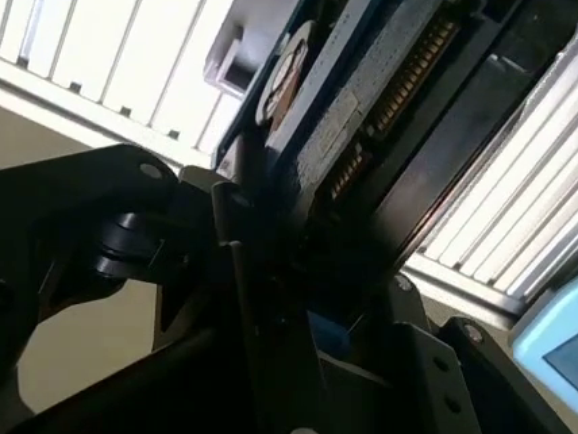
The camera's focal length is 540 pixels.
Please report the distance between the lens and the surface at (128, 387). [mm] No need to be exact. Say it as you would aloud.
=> seventy-two millimetres
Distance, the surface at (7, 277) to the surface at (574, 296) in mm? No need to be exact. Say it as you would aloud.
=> four hundred eighty-six millimetres
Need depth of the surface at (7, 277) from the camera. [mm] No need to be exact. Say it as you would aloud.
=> seventy-two millimetres
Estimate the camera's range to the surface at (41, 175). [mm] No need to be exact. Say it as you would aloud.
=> ninety-three millimetres
